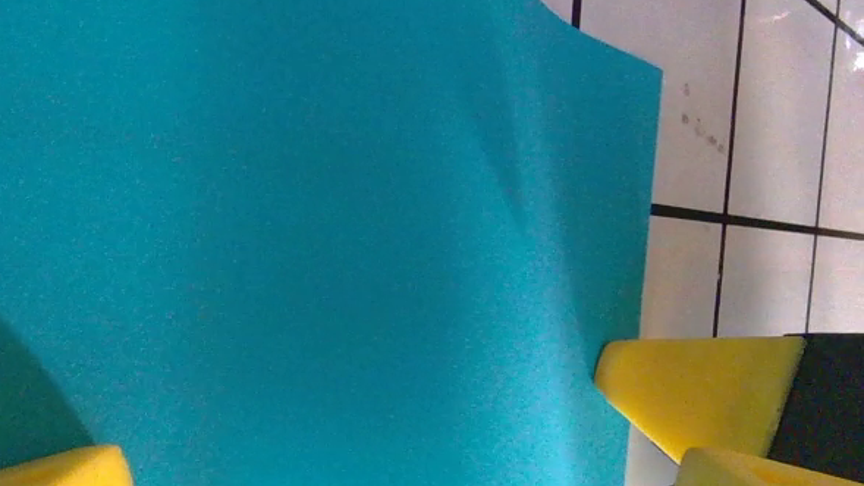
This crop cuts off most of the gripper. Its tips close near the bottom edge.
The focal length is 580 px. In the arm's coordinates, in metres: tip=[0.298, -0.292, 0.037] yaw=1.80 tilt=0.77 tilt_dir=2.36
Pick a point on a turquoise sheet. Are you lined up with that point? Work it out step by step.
Turquoise sheet: at (288, 194)
Going straight down, the gripper lands at: (310, 426)
Error right in the image ≈ -0.005 m
Error up in the image ≈ 0.046 m
Image right, in the arm's axes = (cos(yaw), sin(yaw)) = (cos(1.80), sin(1.80)) = (-0.227, 0.974)
Image up, in the arm's axes = (-sin(yaw), cos(yaw)) = (-0.974, -0.227)
Move = error right × image right + error up × image up = -0.005 × (-0.227, 0.974) + 0.046 × (-0.974, -0.227) = (-0.044, -0.015) m
Goal = tip + move = (0.298, -0.292) + (-0.044, -0.015) = (0.254, -0.307) m
Length of the move = √((-0.044)² + (-0.015)²) = 0.046 m
Lined up (within 0.02 m)? 0.046 ≥ 0.02, so no
